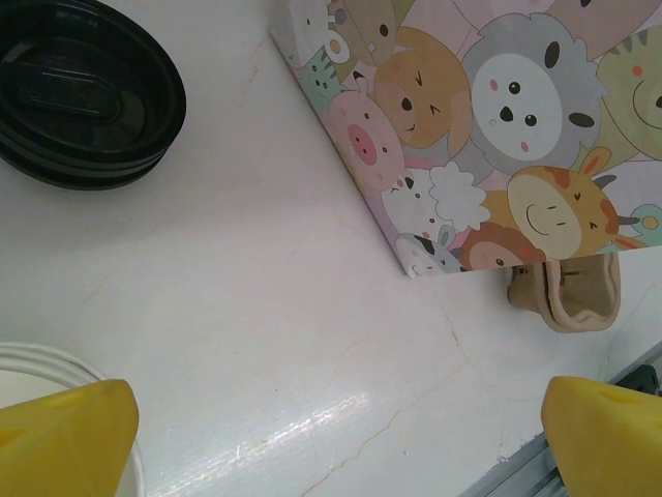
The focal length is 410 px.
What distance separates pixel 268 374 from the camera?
0.843 ft

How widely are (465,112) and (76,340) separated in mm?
228

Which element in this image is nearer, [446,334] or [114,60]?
[114,60]

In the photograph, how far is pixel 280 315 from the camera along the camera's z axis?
0.873 ft

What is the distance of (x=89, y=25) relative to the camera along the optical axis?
20.1 cm

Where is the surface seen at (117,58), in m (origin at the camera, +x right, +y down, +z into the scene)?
(-0.114, -0.100, 0.214)

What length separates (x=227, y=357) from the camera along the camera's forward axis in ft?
0.81

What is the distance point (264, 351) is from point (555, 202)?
184mm

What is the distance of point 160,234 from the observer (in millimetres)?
236

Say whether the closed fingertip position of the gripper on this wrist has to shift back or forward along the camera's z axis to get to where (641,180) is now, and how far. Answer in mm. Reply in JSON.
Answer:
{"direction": "forward", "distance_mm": 63}

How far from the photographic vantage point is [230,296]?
251mm

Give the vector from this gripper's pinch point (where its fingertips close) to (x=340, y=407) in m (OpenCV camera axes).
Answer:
(0.005, 0.075, 0.185)

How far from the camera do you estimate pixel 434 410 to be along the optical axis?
0.32 m

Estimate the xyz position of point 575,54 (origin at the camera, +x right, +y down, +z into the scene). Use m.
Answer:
(0.091, -0.072, 0.151)

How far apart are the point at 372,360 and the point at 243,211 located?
0.14 m

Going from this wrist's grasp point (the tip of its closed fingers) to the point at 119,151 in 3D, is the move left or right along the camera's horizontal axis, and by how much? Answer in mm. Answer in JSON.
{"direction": "left", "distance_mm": 99}

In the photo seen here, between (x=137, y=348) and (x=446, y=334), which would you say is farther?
(x=446, y=334)

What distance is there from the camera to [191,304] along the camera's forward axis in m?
0.24

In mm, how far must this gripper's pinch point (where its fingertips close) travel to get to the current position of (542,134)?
148

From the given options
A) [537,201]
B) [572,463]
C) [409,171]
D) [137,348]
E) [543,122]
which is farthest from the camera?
[409,171]

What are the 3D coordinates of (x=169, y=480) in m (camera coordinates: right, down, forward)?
(-0.089, 0.128, 0.221)

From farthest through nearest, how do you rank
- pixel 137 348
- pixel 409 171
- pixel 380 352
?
1. pixel 380 352
2. pixel 409 171
3. pixel 137 348

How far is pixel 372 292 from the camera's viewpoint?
0.30 meters

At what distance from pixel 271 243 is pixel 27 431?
203mm

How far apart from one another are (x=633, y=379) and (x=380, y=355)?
1.161 ft

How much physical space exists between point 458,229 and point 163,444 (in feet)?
0.68
